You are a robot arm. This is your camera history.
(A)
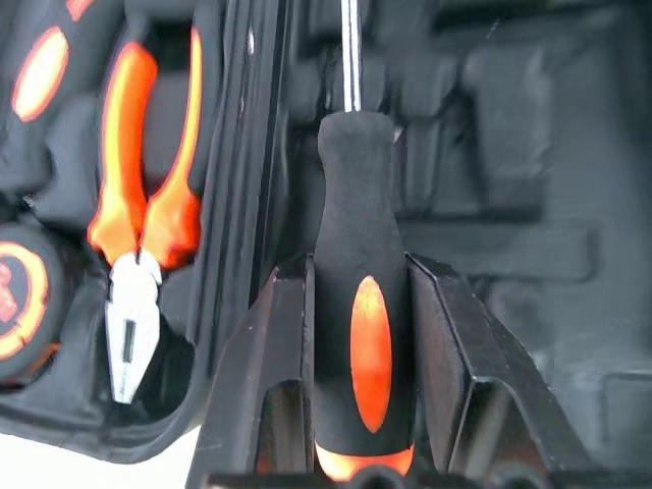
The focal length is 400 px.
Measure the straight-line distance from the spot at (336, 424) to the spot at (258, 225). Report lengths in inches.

About 3 inches

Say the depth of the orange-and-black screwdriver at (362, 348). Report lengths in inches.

About 3 inches

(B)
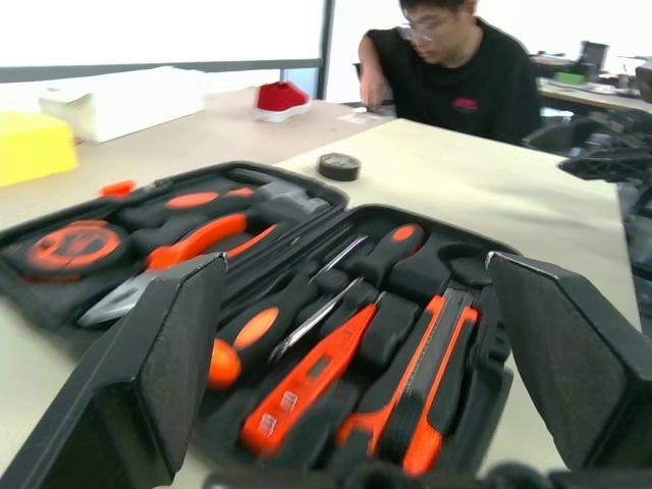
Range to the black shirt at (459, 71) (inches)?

About 35 inches

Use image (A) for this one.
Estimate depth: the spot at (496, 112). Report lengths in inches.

About 5 inches

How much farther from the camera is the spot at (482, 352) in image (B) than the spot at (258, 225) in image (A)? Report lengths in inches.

3 inches

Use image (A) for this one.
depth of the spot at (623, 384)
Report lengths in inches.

About 4 inches

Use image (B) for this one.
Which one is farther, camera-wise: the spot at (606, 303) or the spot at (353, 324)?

The spot at (353, 324)

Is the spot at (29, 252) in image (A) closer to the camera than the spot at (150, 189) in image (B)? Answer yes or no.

Yes

